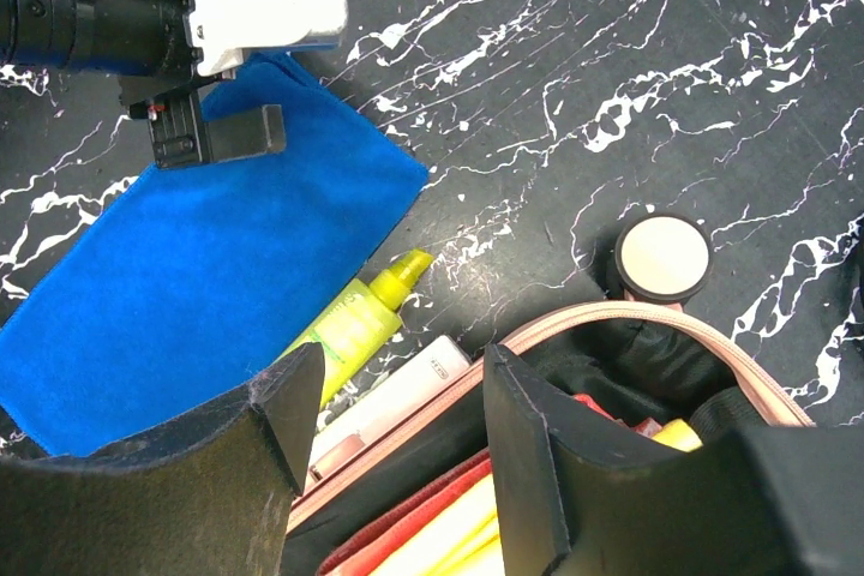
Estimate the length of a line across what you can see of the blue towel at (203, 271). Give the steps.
Physical span ≈ 30.6 cm
Edges: (43, 448), (351, 109)
Span in the image = √((351 - 43)² + (448 - 109)²) = 458 px
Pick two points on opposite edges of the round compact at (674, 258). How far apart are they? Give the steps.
Physical span ≈ 5.1 cm
Edges: (616, 258), (711, 258)
Span in the image = 711 - 616 = 95 px
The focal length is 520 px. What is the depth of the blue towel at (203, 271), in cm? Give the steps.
Depth = focal length × physical span / span in the image = 520 × 30.6 / 458 = 34.7 cm
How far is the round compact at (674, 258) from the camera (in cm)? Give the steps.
Depth = focal length × physical span / span in the image = 520 × 5.1 / 95 = 27.9 cm
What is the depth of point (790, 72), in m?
0.344
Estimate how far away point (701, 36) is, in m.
0.347
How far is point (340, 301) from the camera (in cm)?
32.8
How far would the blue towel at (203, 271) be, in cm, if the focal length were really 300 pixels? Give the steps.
Depth = focal length × physical span / span in the image = 300 × 30.6 / 458 = 20.0 cm
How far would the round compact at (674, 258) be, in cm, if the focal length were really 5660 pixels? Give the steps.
Depth = focal length × physical span / span in the image = 5660 × 5.1 / 95 = 303.9 cm
